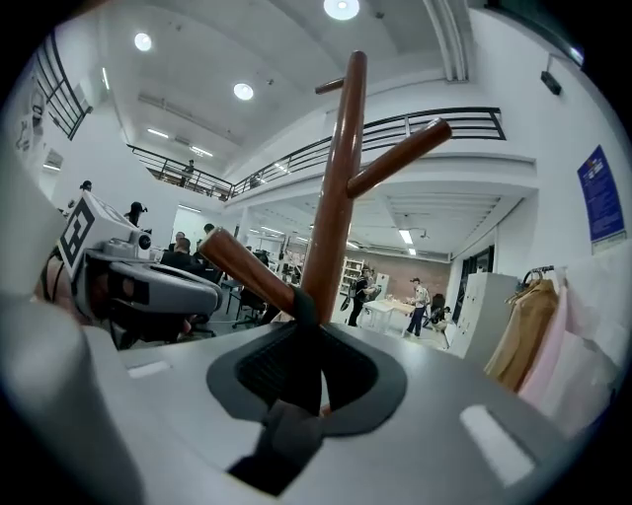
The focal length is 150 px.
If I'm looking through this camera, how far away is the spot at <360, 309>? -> 349 centimeters
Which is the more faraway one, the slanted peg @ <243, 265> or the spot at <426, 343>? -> The spot at <426, 343>
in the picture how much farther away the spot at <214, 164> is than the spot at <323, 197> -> 638 centimeters
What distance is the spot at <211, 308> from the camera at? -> 11 centimeters
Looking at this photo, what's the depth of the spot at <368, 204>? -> 285 centimeters
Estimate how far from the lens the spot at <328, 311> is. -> 12 centimeters
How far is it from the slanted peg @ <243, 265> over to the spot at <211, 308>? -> 6 centimeters
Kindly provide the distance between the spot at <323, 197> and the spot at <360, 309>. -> 387 centimeters
